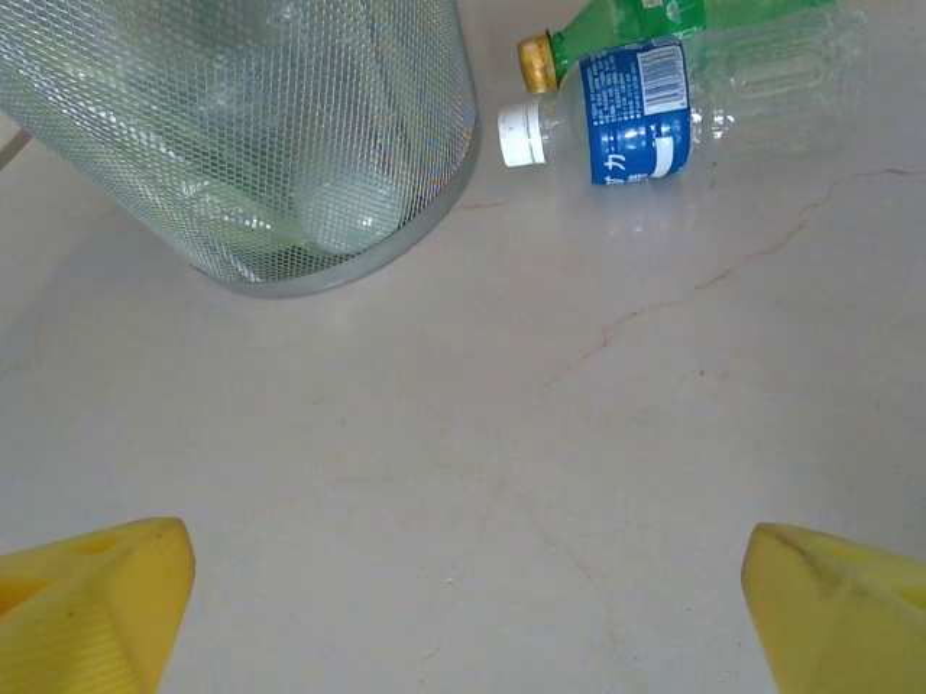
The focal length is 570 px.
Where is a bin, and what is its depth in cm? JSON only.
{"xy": [261, 132], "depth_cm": 24.2}
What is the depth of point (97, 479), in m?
0.300
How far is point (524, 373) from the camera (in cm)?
26.3
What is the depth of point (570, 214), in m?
0.302
